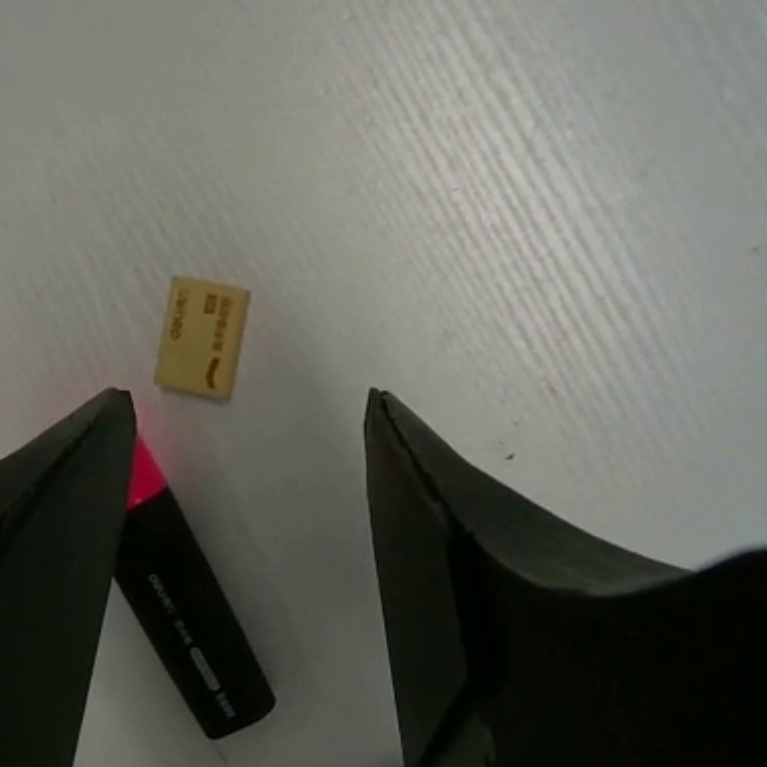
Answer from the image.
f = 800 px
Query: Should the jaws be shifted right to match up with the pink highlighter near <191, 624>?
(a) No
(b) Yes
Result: (a) No
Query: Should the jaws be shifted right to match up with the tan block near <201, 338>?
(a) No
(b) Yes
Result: (a) No
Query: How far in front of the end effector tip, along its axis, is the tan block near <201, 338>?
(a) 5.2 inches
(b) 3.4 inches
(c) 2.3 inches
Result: (c) 2.3 inches
